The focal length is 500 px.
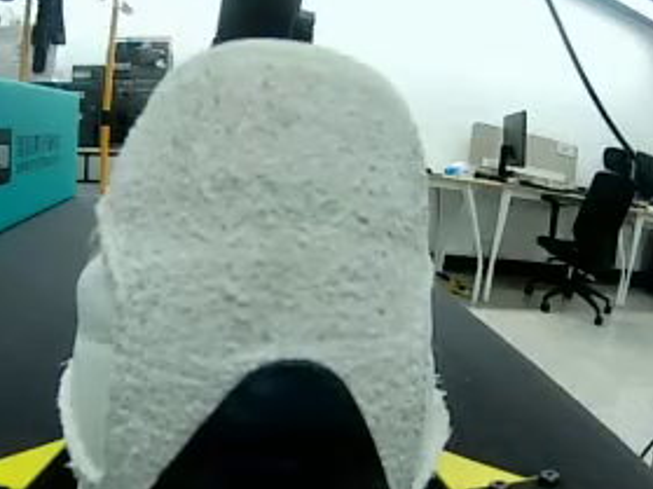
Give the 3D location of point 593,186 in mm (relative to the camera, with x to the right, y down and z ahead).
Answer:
(1609, -362, 2627)

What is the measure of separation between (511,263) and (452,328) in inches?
139.47

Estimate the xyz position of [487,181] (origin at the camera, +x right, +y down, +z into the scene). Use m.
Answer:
(0.985, -0.384, 2.863)

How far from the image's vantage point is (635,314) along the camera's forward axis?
124.49 inches

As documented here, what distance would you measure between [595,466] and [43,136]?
1.995ft

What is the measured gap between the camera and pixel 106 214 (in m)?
0.077

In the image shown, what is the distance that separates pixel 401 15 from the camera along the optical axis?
10.230 feet

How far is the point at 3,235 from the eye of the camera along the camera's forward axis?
406 millimetres

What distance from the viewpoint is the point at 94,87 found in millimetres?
2497

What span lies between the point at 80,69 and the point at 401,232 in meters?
2.997

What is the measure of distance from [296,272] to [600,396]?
89.87 inches

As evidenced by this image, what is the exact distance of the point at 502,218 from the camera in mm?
3017

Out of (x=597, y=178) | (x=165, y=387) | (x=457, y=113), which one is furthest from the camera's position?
(x=457, y=113)

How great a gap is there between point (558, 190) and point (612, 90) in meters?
1.347

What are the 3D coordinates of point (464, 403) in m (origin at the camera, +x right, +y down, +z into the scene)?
(0.067, 0.072, 0.217)

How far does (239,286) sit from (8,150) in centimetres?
46.8

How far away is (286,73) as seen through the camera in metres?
0.082

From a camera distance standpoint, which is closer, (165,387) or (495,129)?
(165,387)

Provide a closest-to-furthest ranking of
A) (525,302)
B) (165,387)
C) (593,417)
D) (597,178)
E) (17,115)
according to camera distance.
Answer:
(165,387), (593,417), (17,115), (597,178), (525,302)

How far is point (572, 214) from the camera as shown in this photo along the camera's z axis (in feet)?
11.116

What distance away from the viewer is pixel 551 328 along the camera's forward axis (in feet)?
8.707

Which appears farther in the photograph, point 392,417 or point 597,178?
point 597,178

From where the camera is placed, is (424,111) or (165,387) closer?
(165,387)
